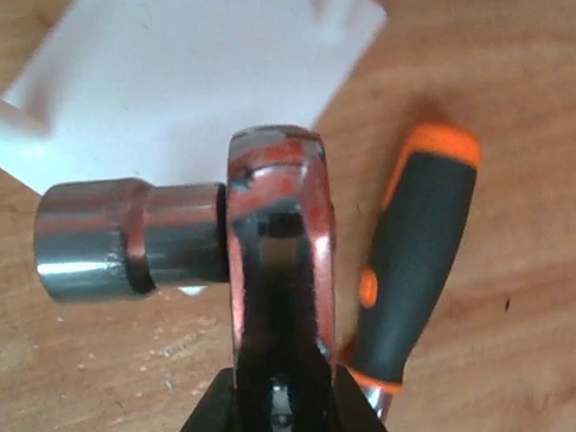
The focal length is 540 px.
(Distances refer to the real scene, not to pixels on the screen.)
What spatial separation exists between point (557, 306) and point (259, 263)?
24.5 cm

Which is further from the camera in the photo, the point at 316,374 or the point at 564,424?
the point at 564,424

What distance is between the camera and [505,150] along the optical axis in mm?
269

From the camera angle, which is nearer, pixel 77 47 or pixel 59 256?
pixel 59 256

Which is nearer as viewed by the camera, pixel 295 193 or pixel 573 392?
pixel 295 193

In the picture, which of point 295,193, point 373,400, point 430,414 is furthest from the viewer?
point 430,414

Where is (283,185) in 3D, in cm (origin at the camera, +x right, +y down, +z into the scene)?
(-0.1, -0.4, 6.9)

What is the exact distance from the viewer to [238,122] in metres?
0.242

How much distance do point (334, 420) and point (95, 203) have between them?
4.5 cm

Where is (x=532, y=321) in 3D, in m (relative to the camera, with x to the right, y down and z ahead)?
(0.120, 0.052, 0.267)

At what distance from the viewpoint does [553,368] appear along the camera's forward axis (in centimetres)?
26.7

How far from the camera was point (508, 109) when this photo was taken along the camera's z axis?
27.0 centimetres

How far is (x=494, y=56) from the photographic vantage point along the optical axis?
0.889ft

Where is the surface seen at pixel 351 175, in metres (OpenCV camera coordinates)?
(0.031, -0.020, 0.262)

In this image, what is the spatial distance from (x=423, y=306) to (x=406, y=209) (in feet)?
0.138

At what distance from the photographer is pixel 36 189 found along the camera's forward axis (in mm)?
234

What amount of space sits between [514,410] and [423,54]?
7.09 inches

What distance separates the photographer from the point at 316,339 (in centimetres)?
7.1

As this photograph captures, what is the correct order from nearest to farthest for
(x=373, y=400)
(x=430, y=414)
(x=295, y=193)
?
(x=295, y=193)
(x=373, y=400)
(x=430, y=414)

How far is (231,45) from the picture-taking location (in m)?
0.244

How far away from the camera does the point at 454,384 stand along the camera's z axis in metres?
0.262

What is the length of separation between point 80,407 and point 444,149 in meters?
0.199

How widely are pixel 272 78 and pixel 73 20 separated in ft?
0.305
